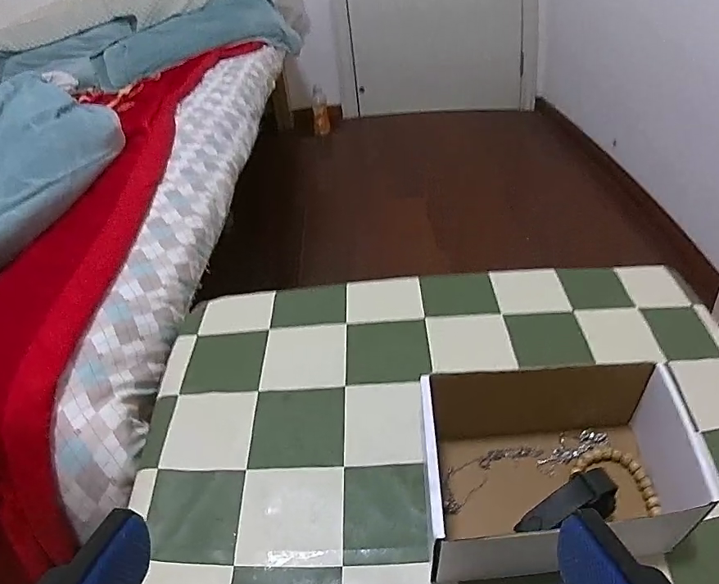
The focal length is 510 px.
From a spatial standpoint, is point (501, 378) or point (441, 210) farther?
point (441, 210)

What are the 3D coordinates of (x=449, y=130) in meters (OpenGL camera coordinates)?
(0.389, 0.715, -2.110)

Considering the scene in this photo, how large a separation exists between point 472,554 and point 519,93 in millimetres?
2417

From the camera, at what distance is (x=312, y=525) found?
321mm

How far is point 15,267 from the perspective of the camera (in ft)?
1.805

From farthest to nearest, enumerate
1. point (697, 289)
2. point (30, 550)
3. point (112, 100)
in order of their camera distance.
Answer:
point (112, 100) → point (697, 289) → point (30, 550)

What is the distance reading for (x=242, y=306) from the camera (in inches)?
20.65

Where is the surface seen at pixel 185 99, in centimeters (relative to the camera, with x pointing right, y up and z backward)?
(-43.0, 49.8, -115.5)

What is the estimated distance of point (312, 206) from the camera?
64.12 inches

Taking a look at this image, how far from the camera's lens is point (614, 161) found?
1.637 m

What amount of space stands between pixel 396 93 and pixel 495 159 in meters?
0.686

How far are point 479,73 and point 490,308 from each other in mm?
2064

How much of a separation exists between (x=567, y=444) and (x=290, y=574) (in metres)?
0.228

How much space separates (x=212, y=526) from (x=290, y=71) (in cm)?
218.6

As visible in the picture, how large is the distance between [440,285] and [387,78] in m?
1.956

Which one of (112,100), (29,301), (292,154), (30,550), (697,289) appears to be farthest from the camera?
(292,154)

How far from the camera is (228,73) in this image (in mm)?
1356

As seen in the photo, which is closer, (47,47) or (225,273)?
(225,273)

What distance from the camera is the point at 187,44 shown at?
1.642m

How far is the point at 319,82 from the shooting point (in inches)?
86.39

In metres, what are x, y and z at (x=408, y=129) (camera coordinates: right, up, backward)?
(0.213, 0.720, -2.139)

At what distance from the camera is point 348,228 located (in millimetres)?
1501

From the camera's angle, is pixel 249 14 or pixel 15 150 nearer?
pixel 15 150
